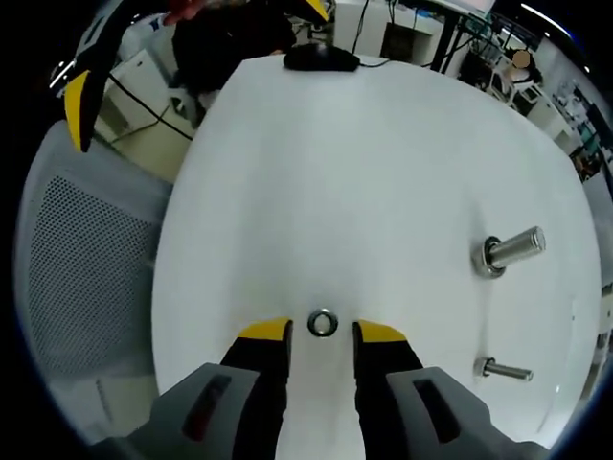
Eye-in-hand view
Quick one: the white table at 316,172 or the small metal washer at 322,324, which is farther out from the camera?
white table
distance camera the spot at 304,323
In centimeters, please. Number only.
11.9
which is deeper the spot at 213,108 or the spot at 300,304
spot at 213,108
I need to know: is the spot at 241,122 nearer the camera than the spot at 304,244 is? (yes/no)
No
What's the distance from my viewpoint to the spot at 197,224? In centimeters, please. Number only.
14.3
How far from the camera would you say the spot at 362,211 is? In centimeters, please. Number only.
14.3
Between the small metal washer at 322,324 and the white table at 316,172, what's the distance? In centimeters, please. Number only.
11.1
